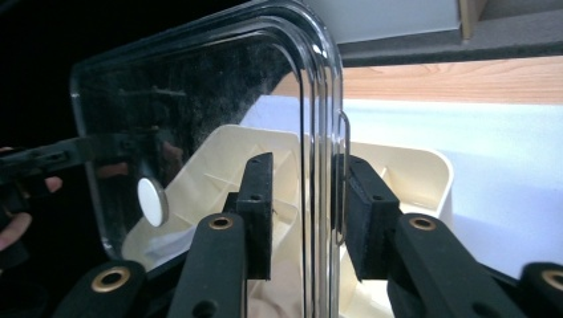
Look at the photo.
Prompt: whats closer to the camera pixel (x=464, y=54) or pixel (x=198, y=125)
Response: Pixel (x=198, y=125)

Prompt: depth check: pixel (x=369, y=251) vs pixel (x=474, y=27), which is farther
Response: Pixel (x=474, y=27)

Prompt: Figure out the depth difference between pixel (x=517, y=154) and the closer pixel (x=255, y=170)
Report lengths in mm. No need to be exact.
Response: 162 mm

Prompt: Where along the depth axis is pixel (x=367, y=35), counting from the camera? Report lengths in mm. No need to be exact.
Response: 1452 mm

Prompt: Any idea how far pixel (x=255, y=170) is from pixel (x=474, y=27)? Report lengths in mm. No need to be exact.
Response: 1585 mm

